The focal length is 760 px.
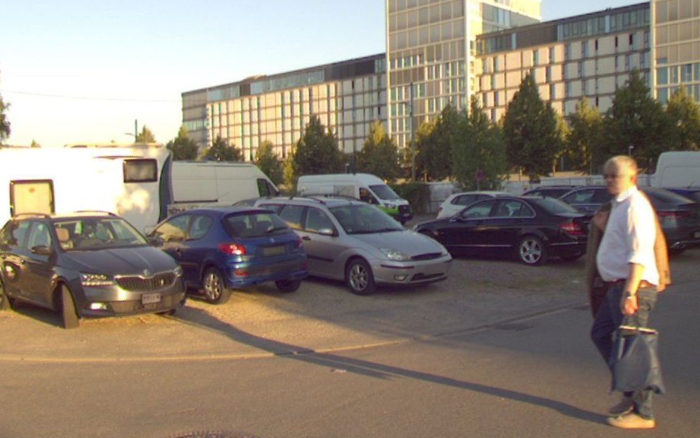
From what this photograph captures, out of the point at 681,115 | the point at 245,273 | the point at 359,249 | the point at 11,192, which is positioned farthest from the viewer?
the point at 681,115

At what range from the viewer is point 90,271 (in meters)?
9.28

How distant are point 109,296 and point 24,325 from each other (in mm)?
1411

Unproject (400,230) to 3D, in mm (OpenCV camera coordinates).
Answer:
(834, 191, 12898)

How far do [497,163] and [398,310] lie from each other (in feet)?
120

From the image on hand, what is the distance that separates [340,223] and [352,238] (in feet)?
1.51

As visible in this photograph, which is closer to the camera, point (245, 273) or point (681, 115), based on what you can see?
point (245, 273)

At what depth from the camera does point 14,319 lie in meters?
10.3

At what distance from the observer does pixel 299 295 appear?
12.0 m

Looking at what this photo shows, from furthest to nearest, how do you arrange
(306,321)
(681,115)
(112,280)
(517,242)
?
(681,115)
(517,242)
(306,321)
(112,280)

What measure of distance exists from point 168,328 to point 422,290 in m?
4.74

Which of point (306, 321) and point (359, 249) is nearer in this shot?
point (306, 321)

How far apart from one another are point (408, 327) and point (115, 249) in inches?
158

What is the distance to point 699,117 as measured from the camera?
75468 millimetres

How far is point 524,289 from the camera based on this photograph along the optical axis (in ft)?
41.7

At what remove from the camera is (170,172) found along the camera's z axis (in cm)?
1650

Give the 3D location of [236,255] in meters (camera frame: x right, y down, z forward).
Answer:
(-1.69, 0.53, 11.17)

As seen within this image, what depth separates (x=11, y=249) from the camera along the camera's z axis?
35.6 ft

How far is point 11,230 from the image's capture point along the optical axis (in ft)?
37.3

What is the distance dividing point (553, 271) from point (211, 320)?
7646mm

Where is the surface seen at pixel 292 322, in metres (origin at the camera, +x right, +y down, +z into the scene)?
(-0.77, 1.32, 9.94)

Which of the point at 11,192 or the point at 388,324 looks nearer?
the point at 388,324

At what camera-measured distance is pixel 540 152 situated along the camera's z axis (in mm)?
73795
